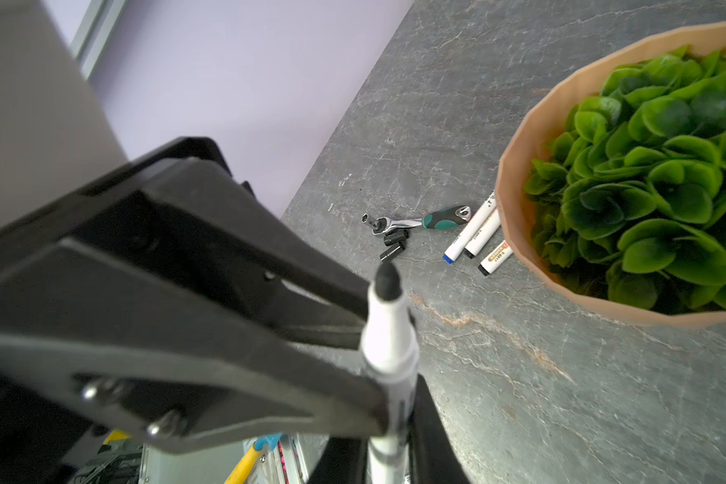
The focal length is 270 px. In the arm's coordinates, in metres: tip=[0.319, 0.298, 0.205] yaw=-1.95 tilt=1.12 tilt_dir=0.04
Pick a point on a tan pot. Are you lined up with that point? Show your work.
Tan pot: at (542, 126)
Going straight down, the gripper lands at: (534, 392)
Error right in the picture ≈ 0.068 m
Error up in the picture ≈ 0.145 m
Picture right, in the arm's axes = (cos(yaw), sin(yaw)) = (cos(-1.95), sin(-1.95)) = (-0.370, -0.929)
Picture up, in the arm's axes = (-sin(yaw), cos(yaw)) = (0.929, -0.370)
Move = error right * picture right + error up * picture up = 0.068 * (-0.370, -0.929) + 0.145 * (0.929, -0.370) = (0.110, -0.117) m
New position = tip + move = (0.319, 0.298) + (0.110, -0.117) = (0.429, 0.181) m
Length of the move = sqrt(0.110^2 + (-0.117)^2) = 0.161 m
Lined up (within 0.02 m)? 0.161 >= 0.02, so no
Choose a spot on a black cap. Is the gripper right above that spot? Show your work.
Black cap: at (385, 271)
Going straight down, the gripper lands at: (534, 392)
Error right in the picture ≈ 0.039 m, ignoring height (the point only appears left of the landing spot because of the viewpoint)
Error up in the picture ≈ 0.018 m
Picture right, in the arm's axes = (cos(yaw), sin(yaw)) = (cos(-1.95), sin(-1.95)) = (-0.370, -0.929)
Picture up, in the arm's axes = (-sin(yaw), cos(yaw)) = (0.929, -0.370)
Move = error right * picture right + error up * picture up = 0.039 * (-0.370, -0.929) + 0.018 * (0.929, -0.370) = (0.002, -0.043) m
New position = tip + move = (0.319, 0.298) + (0.002, -0.043) = (0.321, 0.255) m
Length of the move = sqrt(0.002^2 + (-0.043)^2) = 0.043 m
Lined up (within 0.02 m)? 0.043 >= 0.02, so no
